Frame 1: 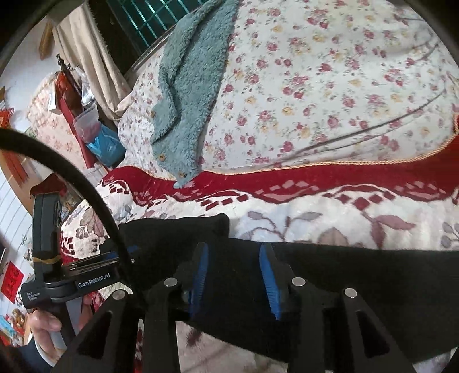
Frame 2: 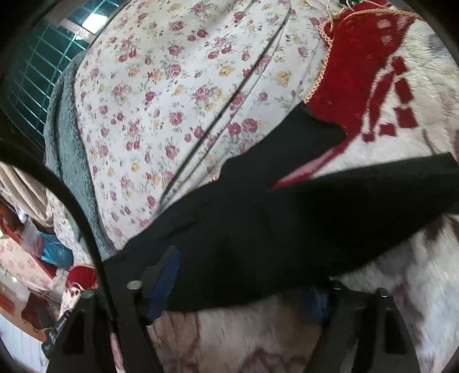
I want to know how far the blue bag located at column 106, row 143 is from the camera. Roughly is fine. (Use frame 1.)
It's about 87 cm away.

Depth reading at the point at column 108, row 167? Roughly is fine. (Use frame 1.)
Estimated at 104 cm.

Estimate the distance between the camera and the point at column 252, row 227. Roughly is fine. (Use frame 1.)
It's roughly 26 cm from the lens.

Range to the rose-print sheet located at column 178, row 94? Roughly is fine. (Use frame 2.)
28 cm, roughly.

